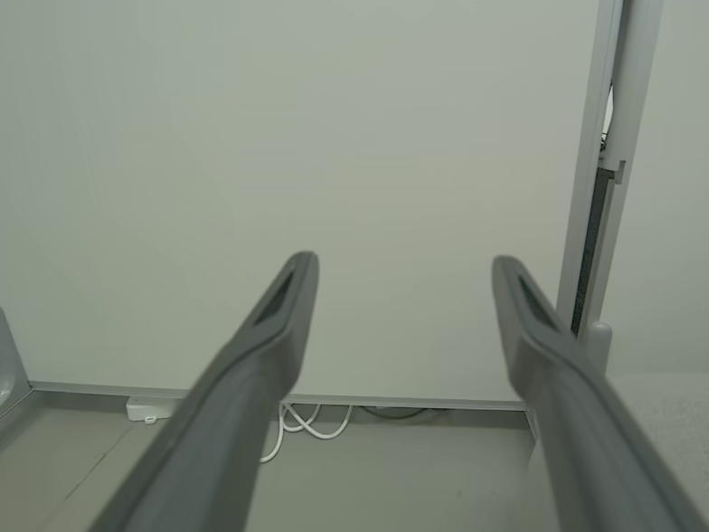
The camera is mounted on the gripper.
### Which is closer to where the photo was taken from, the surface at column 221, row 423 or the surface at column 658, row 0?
surface at column 221, row 423

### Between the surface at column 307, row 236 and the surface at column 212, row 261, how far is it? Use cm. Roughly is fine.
16

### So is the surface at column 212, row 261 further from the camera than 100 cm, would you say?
no

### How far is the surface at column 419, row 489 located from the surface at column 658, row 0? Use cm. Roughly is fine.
78

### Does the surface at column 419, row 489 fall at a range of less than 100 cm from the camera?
yes

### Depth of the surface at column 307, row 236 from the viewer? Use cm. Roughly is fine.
70

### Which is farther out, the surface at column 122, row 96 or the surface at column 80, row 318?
surface at column 80, row 318

